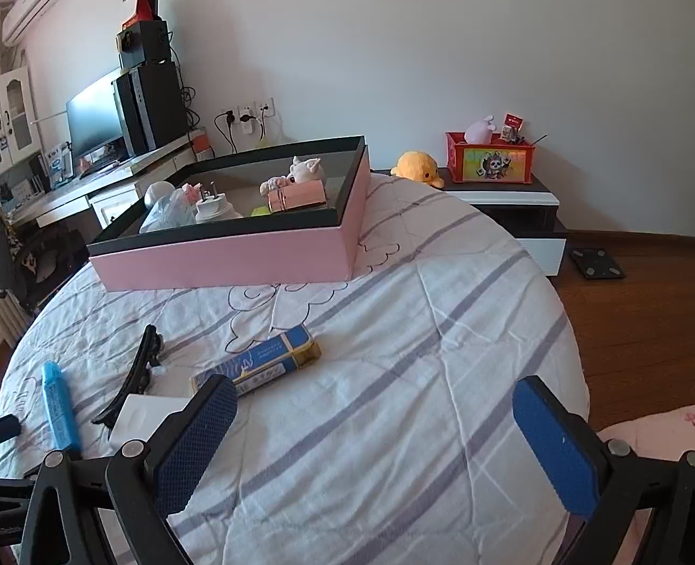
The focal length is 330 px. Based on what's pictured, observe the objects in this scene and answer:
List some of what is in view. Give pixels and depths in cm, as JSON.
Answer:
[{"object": "low cabinet", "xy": [518, 208], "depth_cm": 103.8}, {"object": "pink box", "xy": [229, 256], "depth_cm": 25.2}, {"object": "small box", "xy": [266, 361], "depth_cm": 17.9}]

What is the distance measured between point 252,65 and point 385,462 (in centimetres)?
151.4

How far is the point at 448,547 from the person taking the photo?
96 mm

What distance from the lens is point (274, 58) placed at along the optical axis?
114.3 centimetres

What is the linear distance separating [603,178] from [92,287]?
1.904 m

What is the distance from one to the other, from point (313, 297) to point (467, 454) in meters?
0.151

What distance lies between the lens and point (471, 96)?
1.150 metres

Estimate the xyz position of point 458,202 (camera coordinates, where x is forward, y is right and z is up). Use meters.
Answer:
(0.335, 0.118, 0.087)

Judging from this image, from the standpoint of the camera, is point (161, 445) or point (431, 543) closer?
point (161, 445)

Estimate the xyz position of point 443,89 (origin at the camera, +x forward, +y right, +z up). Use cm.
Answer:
(115.6, 38.3, 79.9)

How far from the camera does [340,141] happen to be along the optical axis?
410 millimetres

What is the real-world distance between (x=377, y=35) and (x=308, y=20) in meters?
0.293

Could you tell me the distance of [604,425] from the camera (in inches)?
27.49

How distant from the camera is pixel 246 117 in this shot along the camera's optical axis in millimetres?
1300

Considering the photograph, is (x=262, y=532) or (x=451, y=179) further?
(x=451, y=179)

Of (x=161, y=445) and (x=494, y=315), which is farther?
(x=494, y=315)

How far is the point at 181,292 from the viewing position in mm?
275

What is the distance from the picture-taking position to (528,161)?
108.2 centimetres
